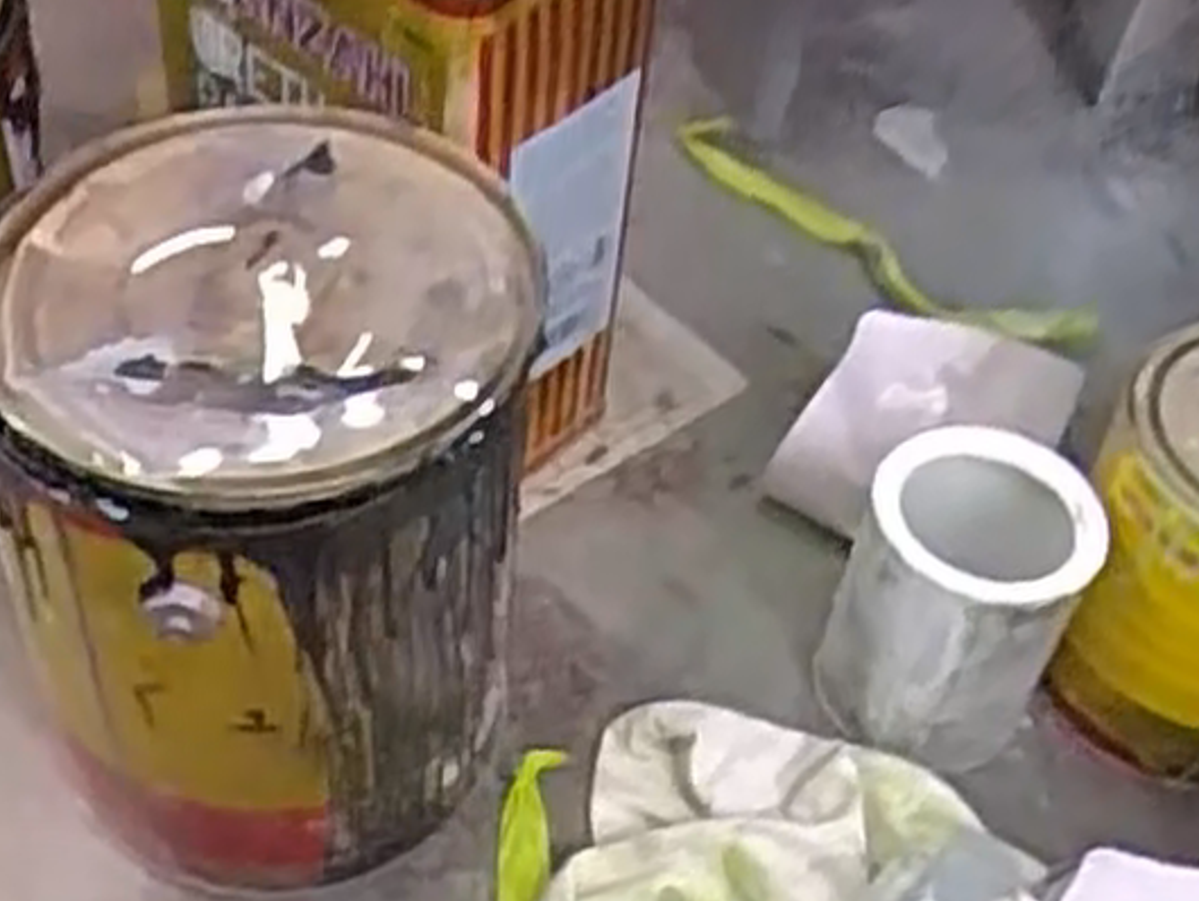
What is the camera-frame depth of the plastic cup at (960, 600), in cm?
59.9
